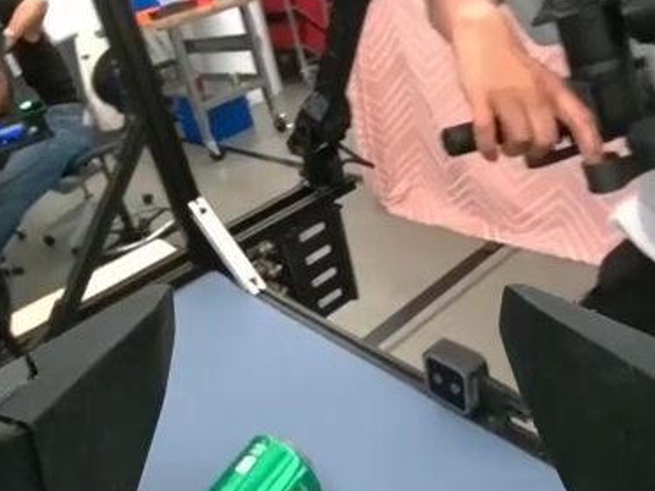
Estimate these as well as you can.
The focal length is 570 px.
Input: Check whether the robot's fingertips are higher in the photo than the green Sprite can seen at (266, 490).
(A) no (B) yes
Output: (B)
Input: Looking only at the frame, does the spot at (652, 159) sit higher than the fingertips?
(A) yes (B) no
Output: (A)
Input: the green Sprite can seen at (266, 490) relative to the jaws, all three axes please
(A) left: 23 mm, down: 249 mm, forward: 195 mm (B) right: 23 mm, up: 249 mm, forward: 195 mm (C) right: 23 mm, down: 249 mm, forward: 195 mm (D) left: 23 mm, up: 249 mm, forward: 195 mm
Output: (A)
